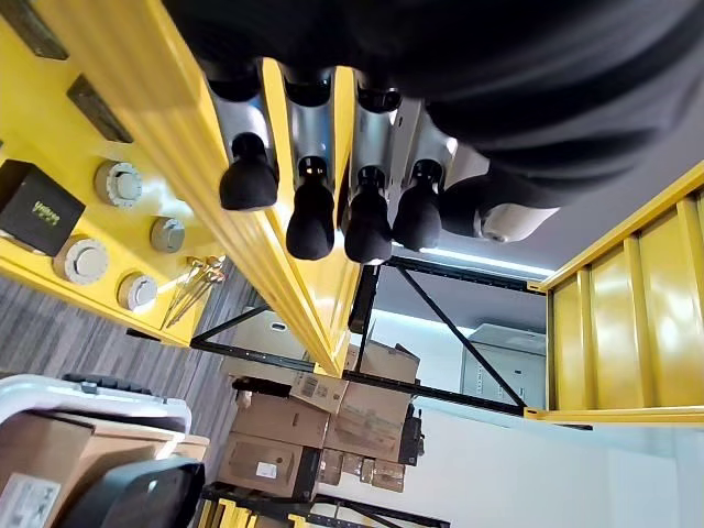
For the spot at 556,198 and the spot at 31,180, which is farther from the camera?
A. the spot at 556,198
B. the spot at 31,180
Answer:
B
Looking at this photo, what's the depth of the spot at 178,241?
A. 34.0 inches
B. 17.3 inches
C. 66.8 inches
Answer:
A
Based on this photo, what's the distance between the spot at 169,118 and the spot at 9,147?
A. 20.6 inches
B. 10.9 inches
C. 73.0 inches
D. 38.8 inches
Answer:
A
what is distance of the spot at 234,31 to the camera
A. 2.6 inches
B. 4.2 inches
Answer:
A
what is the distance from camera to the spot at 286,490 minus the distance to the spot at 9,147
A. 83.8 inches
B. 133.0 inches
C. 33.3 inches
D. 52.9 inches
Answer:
D
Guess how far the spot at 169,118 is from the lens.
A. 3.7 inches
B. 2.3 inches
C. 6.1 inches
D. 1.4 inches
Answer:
C
